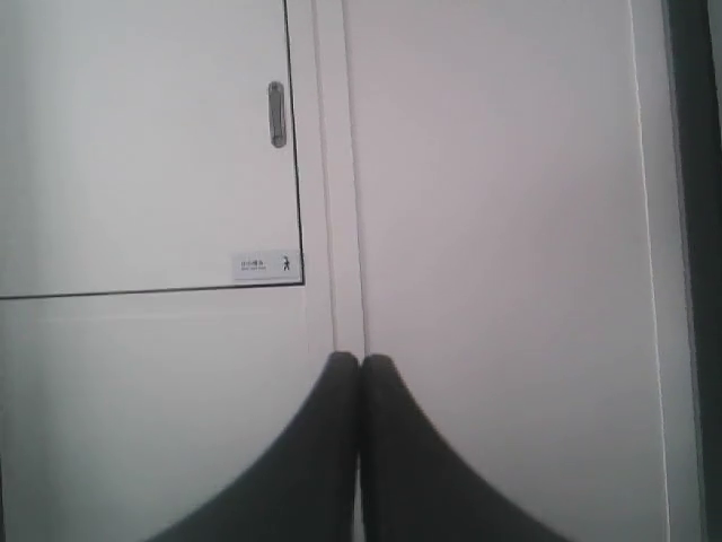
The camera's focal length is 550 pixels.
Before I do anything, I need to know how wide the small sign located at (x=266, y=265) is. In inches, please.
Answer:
2.5 inches
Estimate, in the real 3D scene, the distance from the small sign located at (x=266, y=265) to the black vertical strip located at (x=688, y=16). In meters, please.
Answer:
0.912 meters
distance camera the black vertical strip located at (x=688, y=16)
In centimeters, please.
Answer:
97.0 centimeters
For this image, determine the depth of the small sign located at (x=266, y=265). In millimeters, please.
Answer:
1191 millimeters
